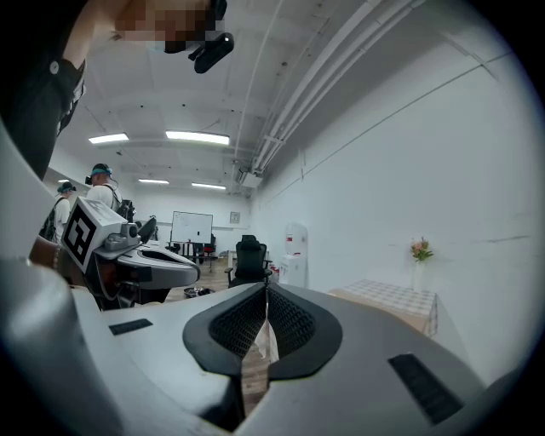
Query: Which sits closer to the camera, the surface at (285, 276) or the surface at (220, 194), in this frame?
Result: surface at (285, 276)
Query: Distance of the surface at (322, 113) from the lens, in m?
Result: 1.54
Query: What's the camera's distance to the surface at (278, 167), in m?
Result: 3.05
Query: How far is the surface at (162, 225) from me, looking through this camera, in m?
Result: 4.37
